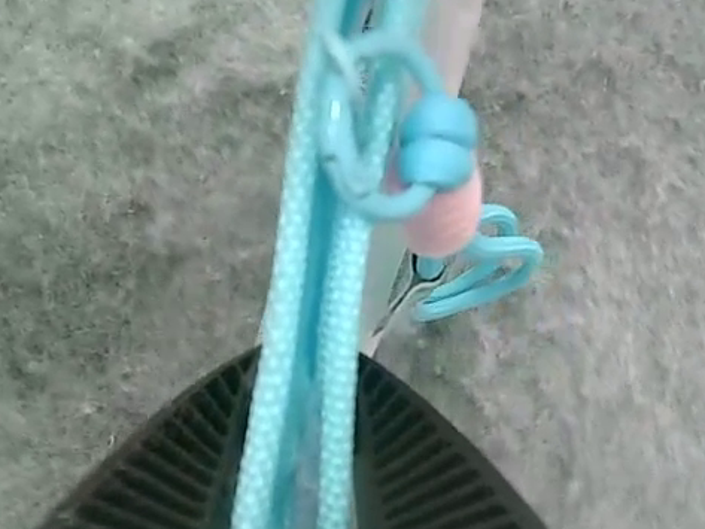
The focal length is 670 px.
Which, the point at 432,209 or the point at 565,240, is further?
the point at 565,240

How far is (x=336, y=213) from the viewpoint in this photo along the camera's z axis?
0.113 metres

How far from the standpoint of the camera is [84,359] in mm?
185

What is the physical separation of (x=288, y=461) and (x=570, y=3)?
0.225 metres

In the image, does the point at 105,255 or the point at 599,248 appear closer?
the point at 105,255

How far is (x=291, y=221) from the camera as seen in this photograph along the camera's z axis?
110 mm

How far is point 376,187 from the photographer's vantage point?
0.112 m

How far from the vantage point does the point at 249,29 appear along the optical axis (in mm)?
216

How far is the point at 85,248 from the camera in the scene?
190mm

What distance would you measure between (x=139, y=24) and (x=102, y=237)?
67 millimetres

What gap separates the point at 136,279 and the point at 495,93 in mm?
141

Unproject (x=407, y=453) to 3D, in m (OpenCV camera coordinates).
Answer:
(0.008, 0.029, 0.103)

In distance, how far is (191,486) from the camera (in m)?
0.096

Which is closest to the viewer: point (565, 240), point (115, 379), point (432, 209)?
point (432, 209)

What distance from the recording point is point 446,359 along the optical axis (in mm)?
219

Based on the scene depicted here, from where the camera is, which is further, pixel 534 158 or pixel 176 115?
pixel 534 158

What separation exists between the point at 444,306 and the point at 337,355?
0.357ft

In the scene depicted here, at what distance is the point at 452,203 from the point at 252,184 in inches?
3.92

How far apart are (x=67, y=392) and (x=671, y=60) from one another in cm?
25.5

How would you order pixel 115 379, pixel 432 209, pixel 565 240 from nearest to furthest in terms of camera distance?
pixel 432 209 → pixel 115 379 → pixel 565 240

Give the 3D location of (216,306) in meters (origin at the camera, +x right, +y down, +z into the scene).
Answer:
(-0.040, 0.012, 0.198)

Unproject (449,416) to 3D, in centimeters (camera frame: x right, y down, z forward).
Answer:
(3.1, 4.9, 21.7)

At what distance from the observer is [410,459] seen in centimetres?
10.2
